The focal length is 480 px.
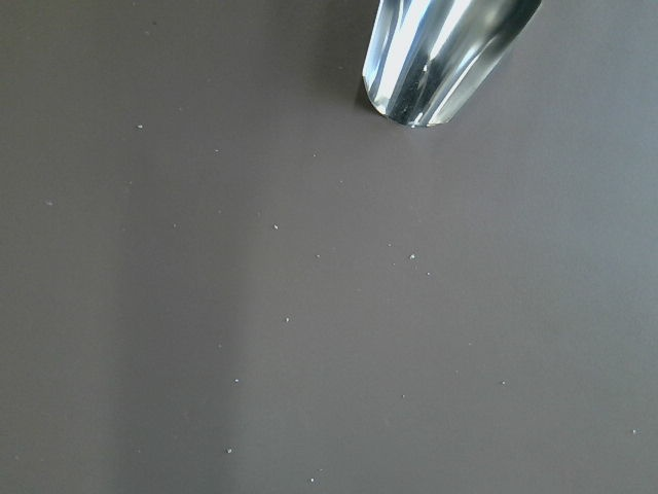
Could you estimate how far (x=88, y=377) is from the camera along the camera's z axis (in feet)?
1.152

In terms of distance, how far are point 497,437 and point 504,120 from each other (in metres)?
0.239

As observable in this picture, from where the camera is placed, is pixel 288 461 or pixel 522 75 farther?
pixel 288 461

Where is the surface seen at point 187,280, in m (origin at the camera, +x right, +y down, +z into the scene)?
(-0.104, 0.025, 0.346)

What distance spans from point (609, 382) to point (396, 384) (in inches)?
6.47

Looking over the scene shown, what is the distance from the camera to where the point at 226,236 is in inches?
13.53

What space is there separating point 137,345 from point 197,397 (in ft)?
0.195

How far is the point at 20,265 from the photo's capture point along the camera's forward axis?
34.1 centimetres

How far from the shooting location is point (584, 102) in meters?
0.342

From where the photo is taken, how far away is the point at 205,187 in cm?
33.9

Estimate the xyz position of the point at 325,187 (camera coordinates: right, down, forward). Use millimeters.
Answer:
(-4, -41, 342)

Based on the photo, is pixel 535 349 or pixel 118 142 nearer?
pixel 118 142

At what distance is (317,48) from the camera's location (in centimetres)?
33.2

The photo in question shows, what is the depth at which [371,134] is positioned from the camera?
33.9 centimetres

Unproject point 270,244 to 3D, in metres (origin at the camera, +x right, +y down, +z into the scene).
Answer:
(-0.043, -0.001, 0.345)

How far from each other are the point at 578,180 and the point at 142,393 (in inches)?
14.09

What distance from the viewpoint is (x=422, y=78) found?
31.7cm

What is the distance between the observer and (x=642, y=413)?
1.207 ft

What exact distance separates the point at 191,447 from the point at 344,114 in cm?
27.2

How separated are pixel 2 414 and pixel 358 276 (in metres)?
0.284

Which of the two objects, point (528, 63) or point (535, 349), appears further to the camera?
point (535, 349)
